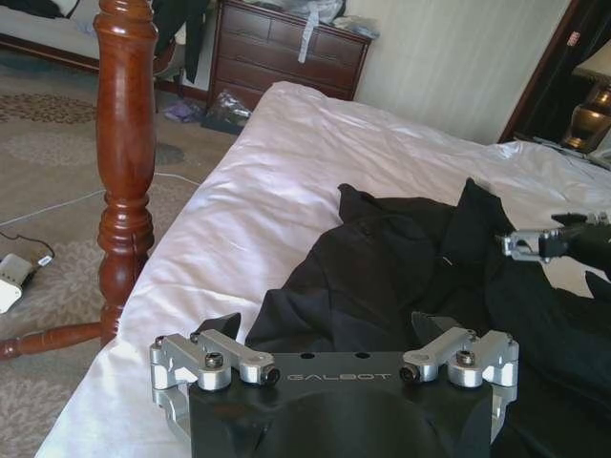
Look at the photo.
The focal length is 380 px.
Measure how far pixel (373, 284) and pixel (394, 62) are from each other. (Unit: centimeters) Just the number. 340
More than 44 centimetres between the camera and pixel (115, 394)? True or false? False
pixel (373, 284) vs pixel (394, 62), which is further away pixel (394, 62)
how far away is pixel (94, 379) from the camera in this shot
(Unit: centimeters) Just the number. 30
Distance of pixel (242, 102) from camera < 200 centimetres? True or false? False
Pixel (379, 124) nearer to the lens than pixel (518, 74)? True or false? True
